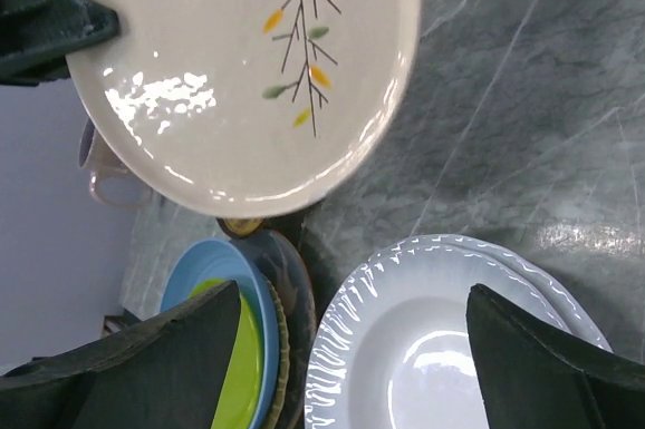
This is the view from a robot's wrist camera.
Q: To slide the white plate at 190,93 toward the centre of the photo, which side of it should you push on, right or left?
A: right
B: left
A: B: left
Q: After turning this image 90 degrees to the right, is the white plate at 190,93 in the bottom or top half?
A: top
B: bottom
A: A: top
